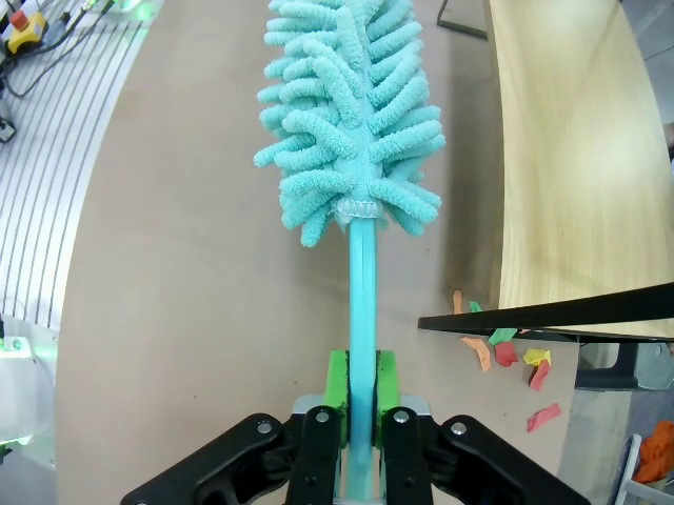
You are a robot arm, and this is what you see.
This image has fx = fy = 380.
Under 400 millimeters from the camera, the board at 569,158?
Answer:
Yes
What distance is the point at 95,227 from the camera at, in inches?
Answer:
14.5 inches.
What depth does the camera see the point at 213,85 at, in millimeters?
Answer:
Estimated at 402 millimeters.
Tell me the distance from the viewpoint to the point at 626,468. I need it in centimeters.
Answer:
Somewhere near 116.2 centimeters.
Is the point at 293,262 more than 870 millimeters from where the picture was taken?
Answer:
No
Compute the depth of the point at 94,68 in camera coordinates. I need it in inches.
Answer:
Looks like 21.6 inches.
